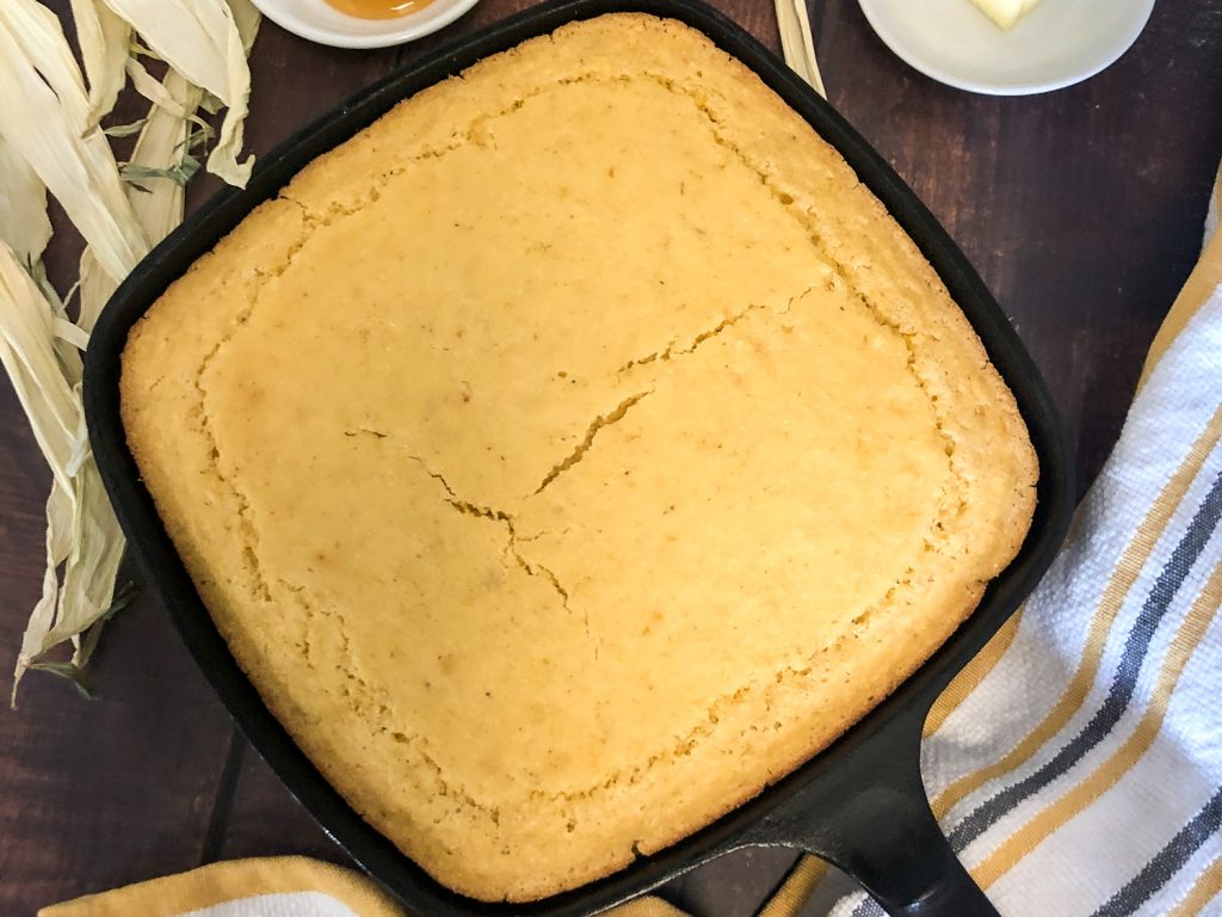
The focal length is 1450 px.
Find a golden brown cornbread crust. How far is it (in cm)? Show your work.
Location: (574, 455)
Endpoints: (177, 541), (983, 357)
Span in pixels = √((983 - 177)² + (541 - 357)²) = 827 px
Real span ≈ 24.5 cm
Distance from the camera = focal length · real span / span in pixels = 1450 · 24.5 / 827 = 43.0 cm
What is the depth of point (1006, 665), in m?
0.48
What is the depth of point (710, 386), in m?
0.43
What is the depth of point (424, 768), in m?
0.42
